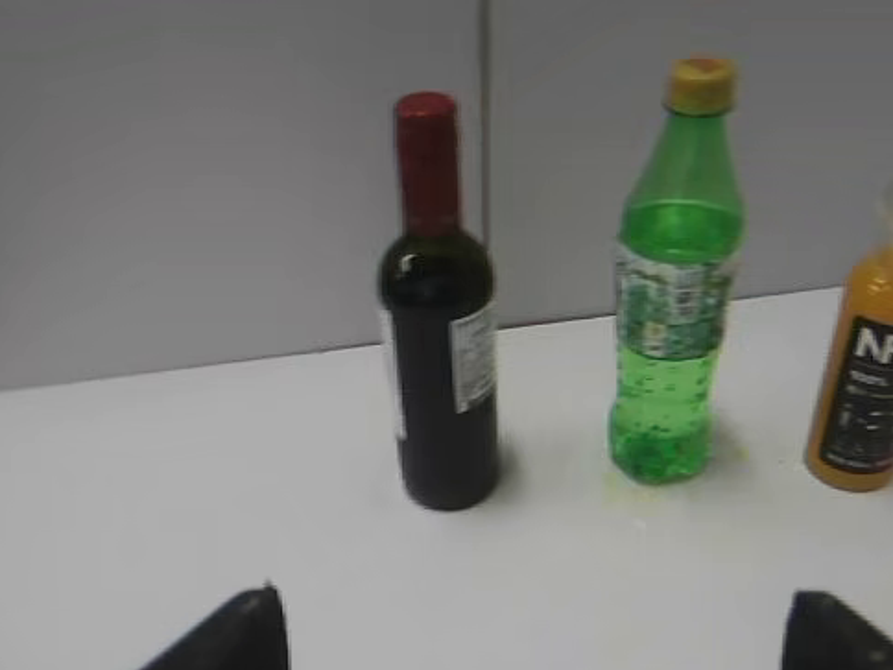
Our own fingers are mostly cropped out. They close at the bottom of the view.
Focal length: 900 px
### How far off is the dark wine bottle at [441, 353] from the hand's fingertips?
About 34.5 cm.

### How far forward of the tool tip is the NFC orange juice, along the tool axis?
About 35.8 cm.

### How far do the fingertips need to slide left or right to match up with the green plastic bottle at [678, 314]?
7.9 cm right.

### What direction, left or right, puts the gripper in line with the NFC orange juice?
Right.

### How far back from the lens is the green plastic bottle at [678, 314]?
About 47.0 cm.

